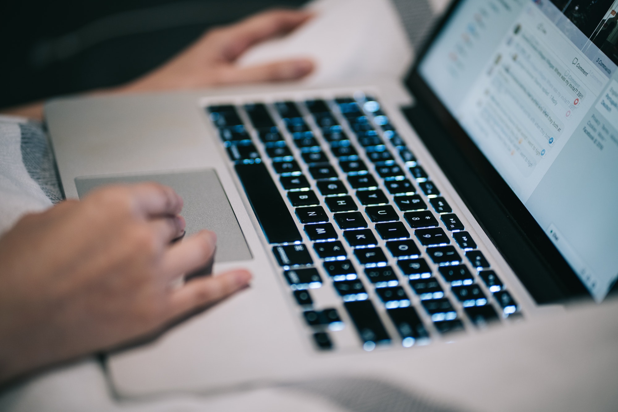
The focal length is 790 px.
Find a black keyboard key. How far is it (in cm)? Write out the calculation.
Location: (267, 203)
Opposite edges: (246, 164), (290, 242)
Apparent span = √((290 − 246)² + (242 − 164)²) = 90 px
Real span ≈ 6.8 cm
Depth = focal length × real span / apparent span = 790 × 6.8 / 90 = 59.7 cm
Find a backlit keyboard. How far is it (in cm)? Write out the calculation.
Location: (359, 221)
Opposite edges: (243, 105), (463, 327)
Apparent span = √((463 − 243)² + (327 − 105)²) = 313 px
Real span ≈ 23.5 cm
Depth = focal length × real span / apparent span = 790 × 23.5 / 313 = 59.3 cm
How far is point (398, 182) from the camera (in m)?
0.64
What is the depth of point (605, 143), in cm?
54.0
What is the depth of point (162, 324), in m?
0.49
